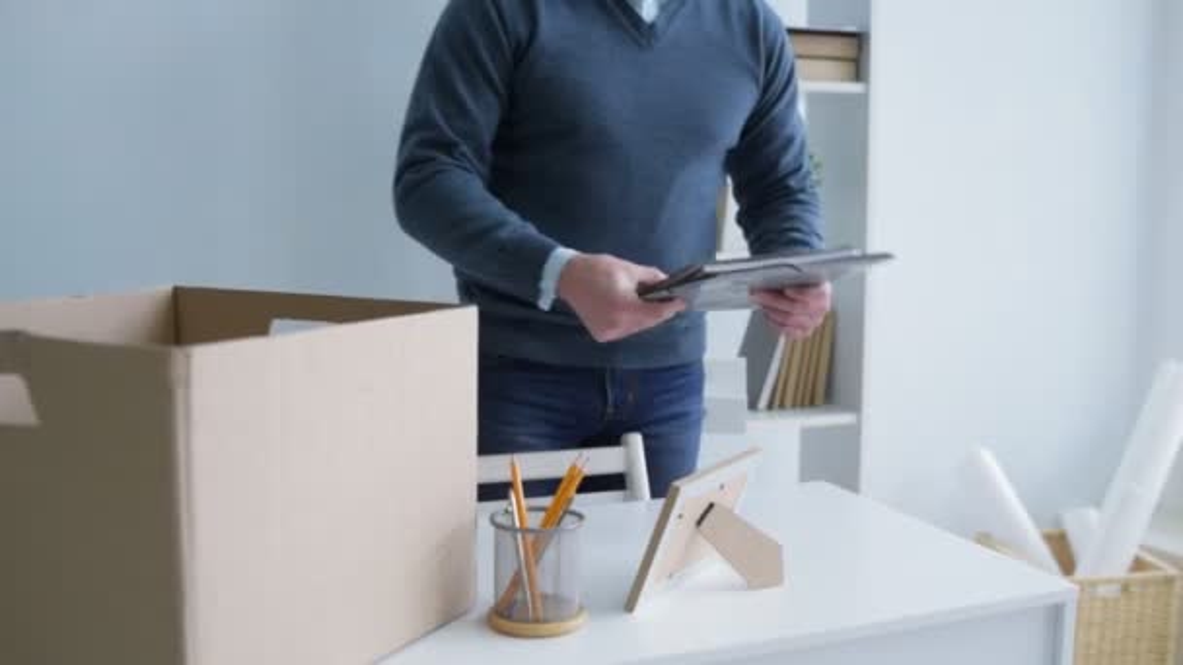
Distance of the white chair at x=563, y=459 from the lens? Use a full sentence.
The camera is separated from the white chair at x=563, y=459 by 8.2ft.
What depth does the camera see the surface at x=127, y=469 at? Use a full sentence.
The depth at the surface at x=127, y=469 is 5.4ft.
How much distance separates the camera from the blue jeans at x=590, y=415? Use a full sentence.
Measured from the camera, the blue jeans at x=590, y=415 are 8.8ft away.
